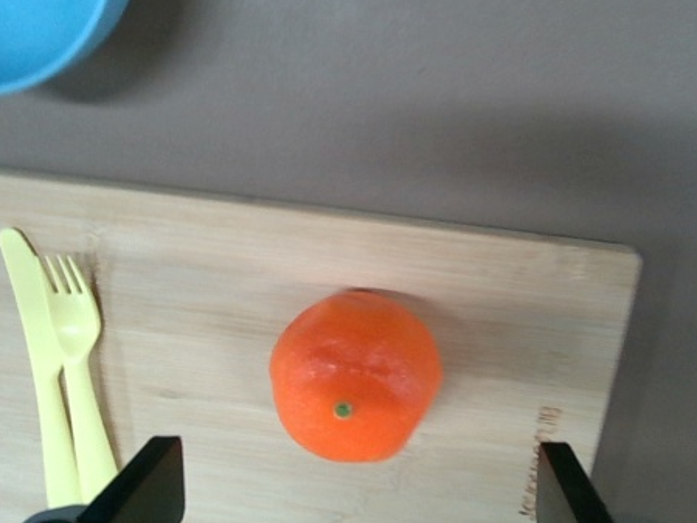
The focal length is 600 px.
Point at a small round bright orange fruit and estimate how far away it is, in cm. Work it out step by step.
Pixel: (357, 376)
Edge pixels: (305, 447), (400, 305)
Size in pixels = sqrt((400 - 305)^2 + (447 - 305)^2) = 171 px
True size: about 7.3 cm
Distance from the camera = focal length * true size / size in pixels = 600 * 7.3 / 171 = 25.6 cm
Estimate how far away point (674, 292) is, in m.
0.293
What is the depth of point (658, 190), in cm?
27.9
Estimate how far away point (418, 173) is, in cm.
28.5
